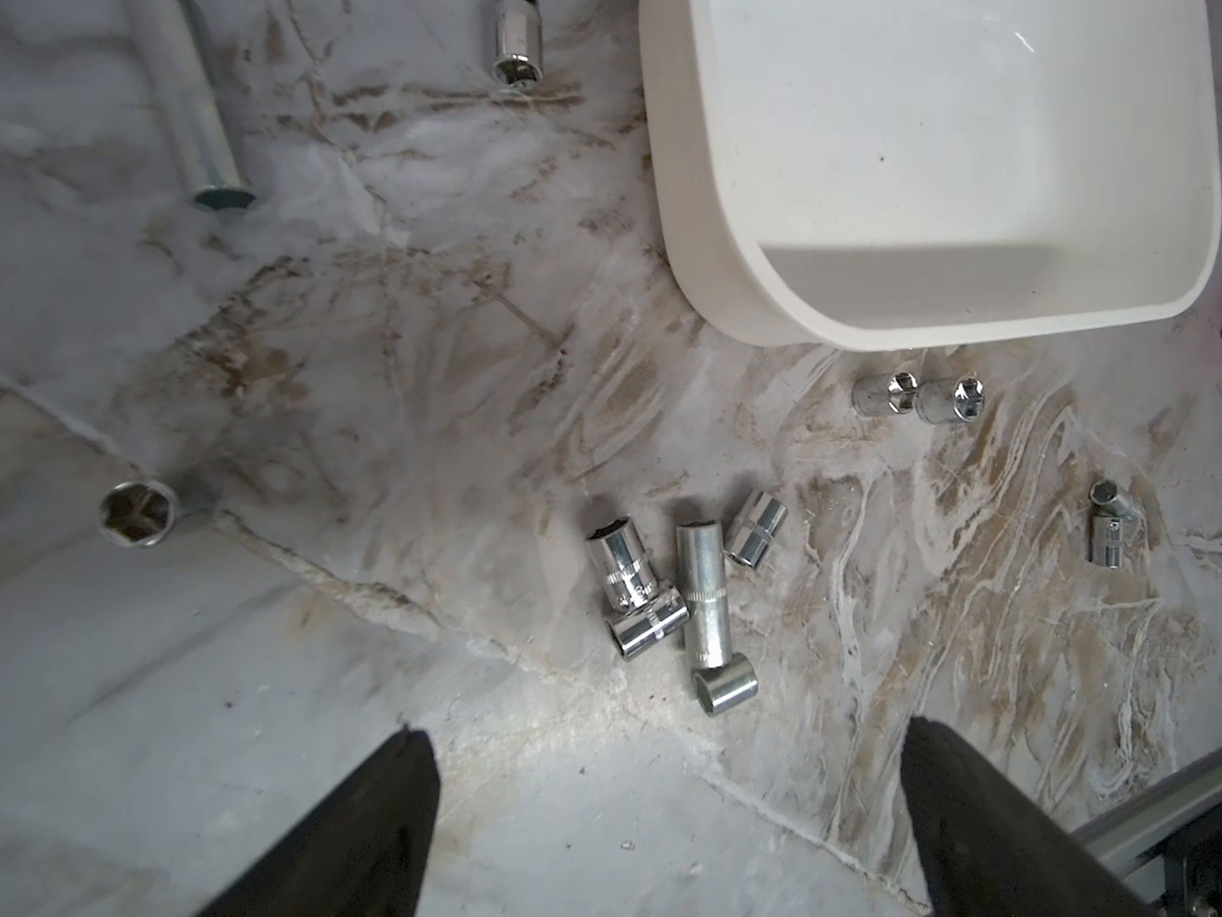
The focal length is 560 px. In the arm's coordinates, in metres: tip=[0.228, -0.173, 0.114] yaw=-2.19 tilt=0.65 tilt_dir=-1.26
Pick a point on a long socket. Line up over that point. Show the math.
Long socket: at (186, 97)
Spot straight below the gripper: (543, 610)
Error right in the picture ≈ -0.095 m
Error up in the picture ≈ 0.136 m
Picture right, in the arm's axes = (cos(yaw), sin(yaw)) = (cos(-2.19), sin(-2.19)) = (-0.580, -0.814)
Picture up, in the arm's axes = (-sin(yaw), cos(yaw)) = (0.814, -0.580)
Move = error right × picture right + error up × picture up = -0.095 × (-0.580, -0.814) + 0.136 × (0.814, -0.580) = (0.166, -0.002) m
Goal = tip + move = (0.228, -0.173) + (0.166, -0.002) = (0.394, -0.175) m
Distance to move = √(0.166² + (-0.002)²) = 0.166 m
Lined up before moving (within 0.02 m)? 0.166 ≥ 0.02, so no
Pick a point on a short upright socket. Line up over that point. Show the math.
Short upright socket: at (135, 511)
Spot straight below the gripper: (543, 610)
Error right in the picture ≈ -0.099 m
Error up in the picture ≈ 0.037 m
Picture right, in the arm's axes = (cos(yaw), sin(yaw)) = (cos(-2.19), sin(-2.19)) = (-0.580, -0.814)
Picture up, in the arm's axes = (-sin(yaw), cos(yaw)) = (0.814, -0.580)
Move = error right × picture right + error up × picture up = -0.099 × (-0.580, -0.814) + 0.037 × (0.814, -0.580) = (0.088, 0.059) m
Goal = tip + move = (0.228, -0.173) + (0.088, 0.059) = (0.316, -0.114) m
Distance to move = √(0.088² + 0.059²) = 0.106 m
Lined up before moving (within 0.02 m)? 0.106 ≥ 0.02, so no
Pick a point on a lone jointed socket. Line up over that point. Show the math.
Lone jointed socket: at (1108, 524)
Spot straight below the gripper: (543, 610)
Error right in the picture ≈ 0.292 m
Error up in the picture ≈ 0.014 m
Picture right, in the arm's axes = (cos(yaw), sin(yaw)) = (cos(-2.19), sin(-2.19)) = (-0.580, -0.814)
Picture up, in the arm's axes = (-sin(yaw), cos(yaw)) = (0.814, -0.580)
Move = error right × picture right + error up × picture up = 0.292 × (-0.580, -0.814) + 0.014 × (0.814, -0.580) = (-0.158, -0.246) m
Goal = tip + move = (0.228, -0.173) + (-0.158, -0.246) = (0.070, -0.419) m
Distance to move = √((-0.158)² + (-0.246)²) = 0.292 m
Lined up before moving (within 0.02 m)? 0.292 ≥ 0.02, so no
